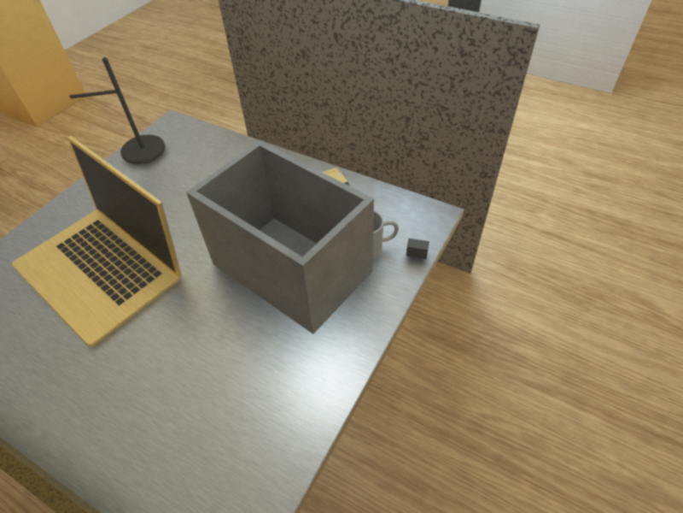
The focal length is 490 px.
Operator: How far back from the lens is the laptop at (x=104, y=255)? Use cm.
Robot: 111.6 centimeters
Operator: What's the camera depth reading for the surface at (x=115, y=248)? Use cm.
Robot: 112.8 centimeters
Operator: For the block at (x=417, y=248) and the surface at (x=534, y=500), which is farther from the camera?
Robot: the surface at (x=534, y=500)
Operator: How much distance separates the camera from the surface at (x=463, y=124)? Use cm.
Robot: 140.6 centimeters
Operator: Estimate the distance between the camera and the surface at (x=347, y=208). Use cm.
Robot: 95.8 centimeters
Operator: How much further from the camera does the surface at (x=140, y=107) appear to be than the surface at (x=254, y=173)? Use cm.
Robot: 158.4 centimeters
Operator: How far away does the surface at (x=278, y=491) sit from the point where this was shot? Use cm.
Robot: 79.3 centimeters
